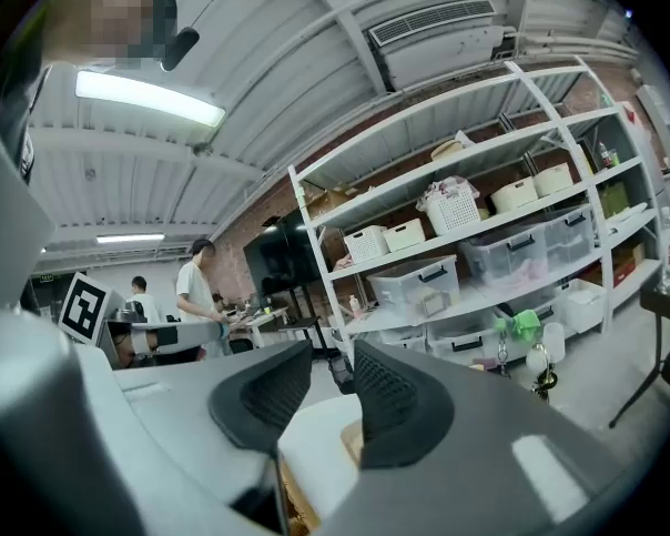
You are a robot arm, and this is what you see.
Based on this photo, what's the distance between pixel x=204, y=161 and pixel x=216, y=261, in meters? Return JSON.
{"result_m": 2.40}
At what distance from the camera does pixel x=375, y=169 appear, in meters? Return JSON.
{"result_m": 1.45}
Now determine: pixel x=204, y=161 or pixel x=376, y=240, which is farther from the camera? Return JSON.
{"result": "pixel x=204, y=161"}
What's the spatial distance between pixel x=376, y=240 and pixel x=356, y=314, in meters? Return JSON.
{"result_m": 0.54}
